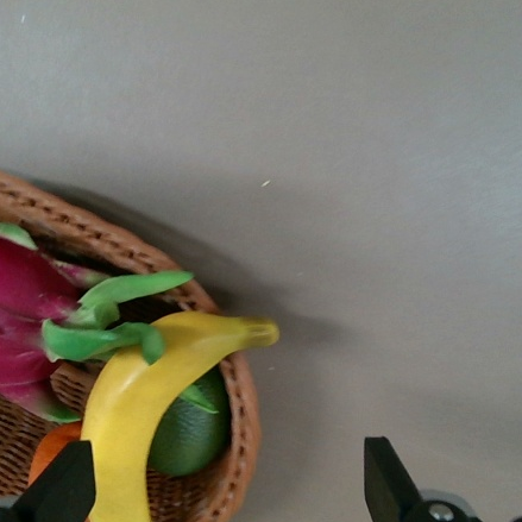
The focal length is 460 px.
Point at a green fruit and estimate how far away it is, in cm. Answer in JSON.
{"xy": [192, 435], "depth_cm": 27.9}
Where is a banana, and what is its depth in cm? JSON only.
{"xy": [133, 391], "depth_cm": 23.7}
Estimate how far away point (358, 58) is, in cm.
29.1
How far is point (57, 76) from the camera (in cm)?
33.1
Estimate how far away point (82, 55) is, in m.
0.33
